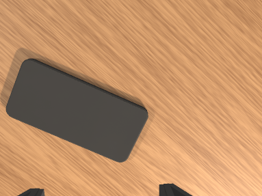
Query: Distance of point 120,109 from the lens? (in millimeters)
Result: 297 millimeters from the camera.
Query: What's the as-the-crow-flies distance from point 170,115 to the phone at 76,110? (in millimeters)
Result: About 112 millimeters.
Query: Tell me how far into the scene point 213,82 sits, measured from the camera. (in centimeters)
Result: Maybe 29.6 centimeters.
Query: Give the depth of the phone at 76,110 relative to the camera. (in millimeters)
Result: 298 millimeters.
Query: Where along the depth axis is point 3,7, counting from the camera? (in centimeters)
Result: It's 27.3 centimeters away.
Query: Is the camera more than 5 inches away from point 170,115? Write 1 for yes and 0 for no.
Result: 1
